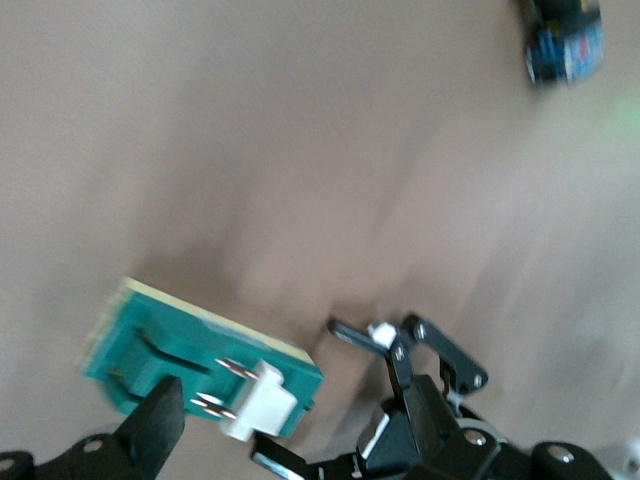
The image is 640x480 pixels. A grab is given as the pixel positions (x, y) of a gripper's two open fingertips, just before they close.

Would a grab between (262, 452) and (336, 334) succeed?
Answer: No

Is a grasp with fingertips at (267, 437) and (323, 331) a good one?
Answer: No

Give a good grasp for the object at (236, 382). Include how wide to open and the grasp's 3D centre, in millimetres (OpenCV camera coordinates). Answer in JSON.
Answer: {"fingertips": [[187, 415], [248, 315]], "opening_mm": 64, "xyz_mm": [-57, 68, 210]}

